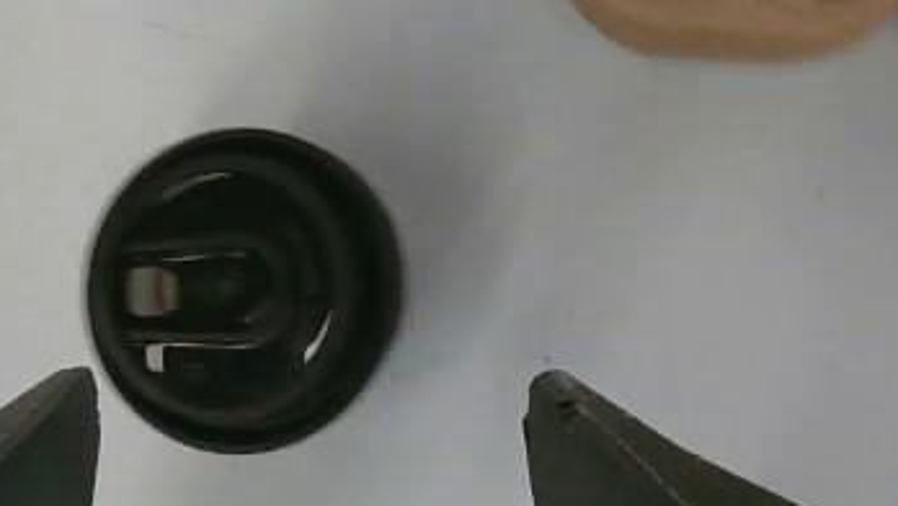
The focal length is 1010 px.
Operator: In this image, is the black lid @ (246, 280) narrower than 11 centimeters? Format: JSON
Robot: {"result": true}
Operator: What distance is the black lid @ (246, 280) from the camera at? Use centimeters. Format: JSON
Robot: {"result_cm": 26}
